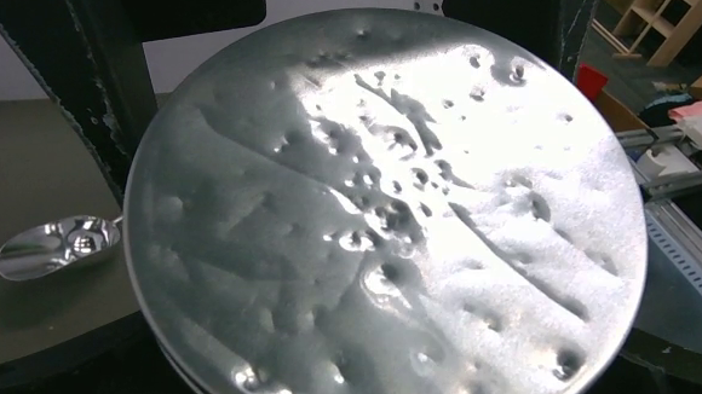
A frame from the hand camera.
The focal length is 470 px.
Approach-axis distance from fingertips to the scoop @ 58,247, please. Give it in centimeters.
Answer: 19.4 cm
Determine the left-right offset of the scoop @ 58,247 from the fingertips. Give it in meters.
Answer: left: 0.301 m
